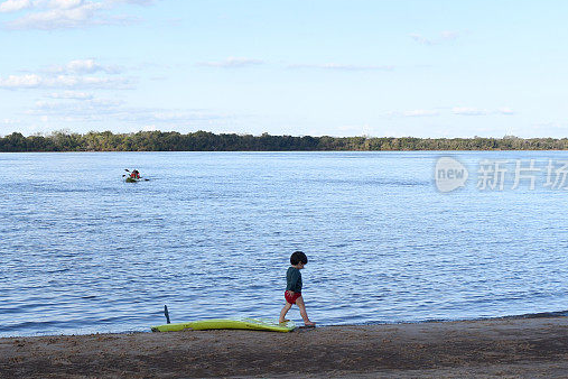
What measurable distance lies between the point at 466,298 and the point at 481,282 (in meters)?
3.63

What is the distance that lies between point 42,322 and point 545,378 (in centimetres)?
1275

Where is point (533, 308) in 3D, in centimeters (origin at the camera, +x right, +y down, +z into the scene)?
(717, 343, 2268)

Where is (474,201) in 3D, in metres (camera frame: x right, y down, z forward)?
(18.73, 1.15, 77.20)

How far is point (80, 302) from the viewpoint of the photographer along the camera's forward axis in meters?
22.7

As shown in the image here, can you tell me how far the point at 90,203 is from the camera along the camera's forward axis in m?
67.4

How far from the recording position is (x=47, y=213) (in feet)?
183

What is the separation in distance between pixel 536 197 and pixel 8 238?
5843 cm

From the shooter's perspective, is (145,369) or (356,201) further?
(356,201)

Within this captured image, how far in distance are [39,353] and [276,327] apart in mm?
4823

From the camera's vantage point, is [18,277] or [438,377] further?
[18,277]

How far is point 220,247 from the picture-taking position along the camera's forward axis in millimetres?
36659

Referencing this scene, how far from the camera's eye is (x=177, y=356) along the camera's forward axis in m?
13.6

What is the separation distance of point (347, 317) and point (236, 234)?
22240 mm

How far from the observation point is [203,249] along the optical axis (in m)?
36.0

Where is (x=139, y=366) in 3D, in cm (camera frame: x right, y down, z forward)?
(-244, 298, 1289)

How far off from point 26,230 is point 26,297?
21.7m

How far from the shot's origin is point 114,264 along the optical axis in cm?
3103

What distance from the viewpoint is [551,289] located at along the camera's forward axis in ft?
86.7

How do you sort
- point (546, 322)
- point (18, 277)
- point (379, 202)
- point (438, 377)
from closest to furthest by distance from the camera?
point (438, 377)
point (546, 322)
point (18, 277)
point (379, 202)

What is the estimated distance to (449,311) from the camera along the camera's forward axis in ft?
72.1

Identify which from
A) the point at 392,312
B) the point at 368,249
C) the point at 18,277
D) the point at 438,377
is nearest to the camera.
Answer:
the point at 438,377

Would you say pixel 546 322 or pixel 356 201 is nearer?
pixel 546 322
